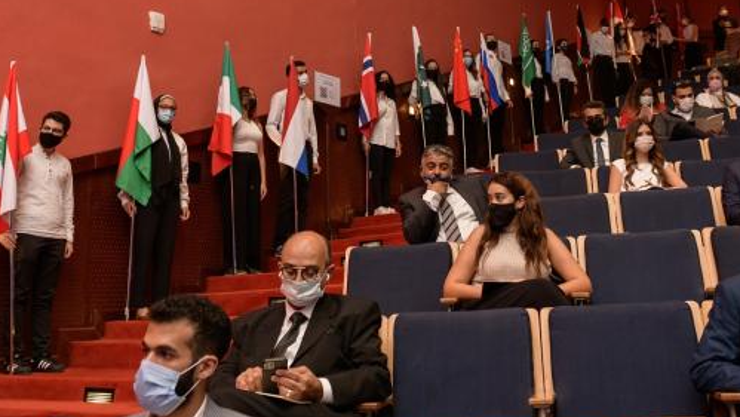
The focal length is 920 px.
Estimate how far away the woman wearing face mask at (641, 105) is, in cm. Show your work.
Endpoints: (651, 85), (620, 129)
Actual span ≈ 35.2 cm
Span in the image = √((651 - 620)² + (129 - 85)²) = 54 px
Depth = focal length × actual span / span in the image = 920 × 35.2 / 54 = 599.7 cm
